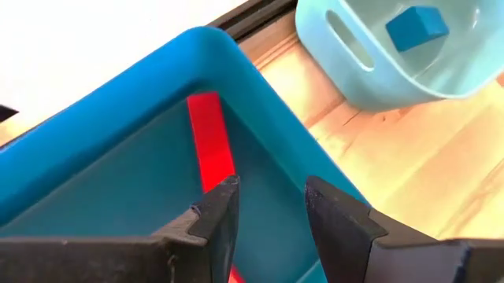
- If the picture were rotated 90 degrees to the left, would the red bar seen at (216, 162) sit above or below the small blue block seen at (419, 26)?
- Below.
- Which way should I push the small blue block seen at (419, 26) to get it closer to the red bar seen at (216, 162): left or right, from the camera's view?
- Left.
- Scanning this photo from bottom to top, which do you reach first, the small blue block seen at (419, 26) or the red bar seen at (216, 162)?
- The red bar.
